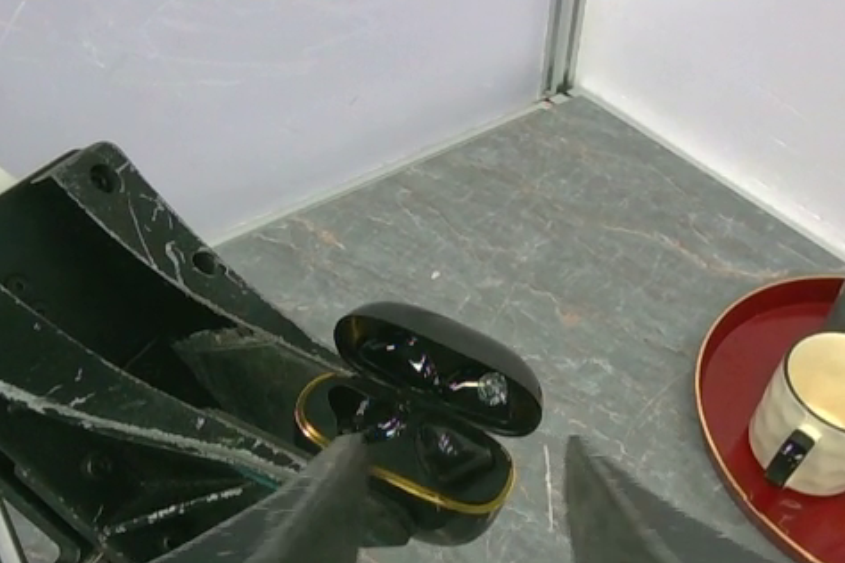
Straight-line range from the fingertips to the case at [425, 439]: 0.013 meters.
